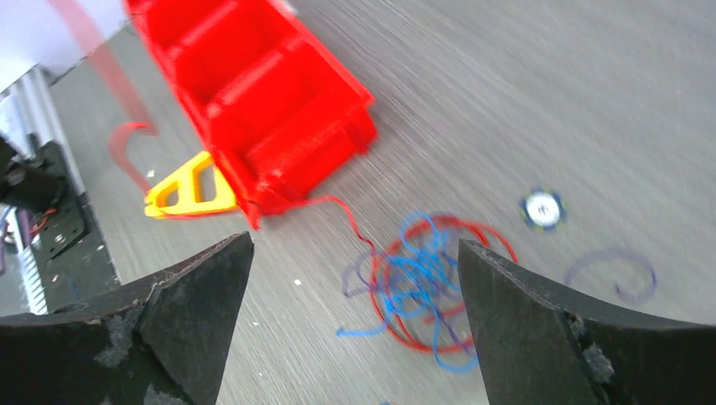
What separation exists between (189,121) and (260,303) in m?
0.285

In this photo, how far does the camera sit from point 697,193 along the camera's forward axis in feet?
1.017

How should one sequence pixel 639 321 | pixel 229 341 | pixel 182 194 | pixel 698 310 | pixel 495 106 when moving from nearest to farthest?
1. pixel 639 321
2. pixel 229 341
3. pixel 698 310
4. pixel 495 106
5. pixel 182 194

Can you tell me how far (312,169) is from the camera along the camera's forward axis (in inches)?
14.87

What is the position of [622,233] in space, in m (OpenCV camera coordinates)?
(0.230, 0.026, 0.316)

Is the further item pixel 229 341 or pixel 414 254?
pixel 414 254

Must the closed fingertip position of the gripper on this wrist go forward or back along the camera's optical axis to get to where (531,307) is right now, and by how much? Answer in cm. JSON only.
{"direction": "back", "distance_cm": 6.3}

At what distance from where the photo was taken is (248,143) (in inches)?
17.48

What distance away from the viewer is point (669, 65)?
35.1 cm

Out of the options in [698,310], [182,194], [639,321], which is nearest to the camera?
[639,321]

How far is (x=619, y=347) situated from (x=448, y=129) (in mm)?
357

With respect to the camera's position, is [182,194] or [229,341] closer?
[229,341]

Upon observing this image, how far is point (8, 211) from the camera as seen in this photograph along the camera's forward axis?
55.5 cm

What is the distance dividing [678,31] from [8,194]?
2.603 ft

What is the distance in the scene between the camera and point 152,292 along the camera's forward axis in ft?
0.284

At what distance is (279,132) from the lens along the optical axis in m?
0.455

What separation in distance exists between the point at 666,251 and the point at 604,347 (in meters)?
0.324

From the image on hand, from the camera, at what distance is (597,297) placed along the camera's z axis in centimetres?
30.7

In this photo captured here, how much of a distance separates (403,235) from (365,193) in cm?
6.4

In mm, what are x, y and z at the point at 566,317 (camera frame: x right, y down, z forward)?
(41, 23, 73)

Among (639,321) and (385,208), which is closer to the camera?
(639,321)

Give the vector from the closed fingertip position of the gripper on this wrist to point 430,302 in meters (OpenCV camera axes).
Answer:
(0.069, 0.076, 0.193)

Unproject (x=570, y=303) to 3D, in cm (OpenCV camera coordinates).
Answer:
(4.7, 2.2, 8.1)

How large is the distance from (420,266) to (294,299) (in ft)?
0.445

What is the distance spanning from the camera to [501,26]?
41.8 cm

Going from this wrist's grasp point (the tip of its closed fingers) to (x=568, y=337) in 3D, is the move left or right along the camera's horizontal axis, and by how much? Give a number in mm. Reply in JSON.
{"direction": "right", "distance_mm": 44}

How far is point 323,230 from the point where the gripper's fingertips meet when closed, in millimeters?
251
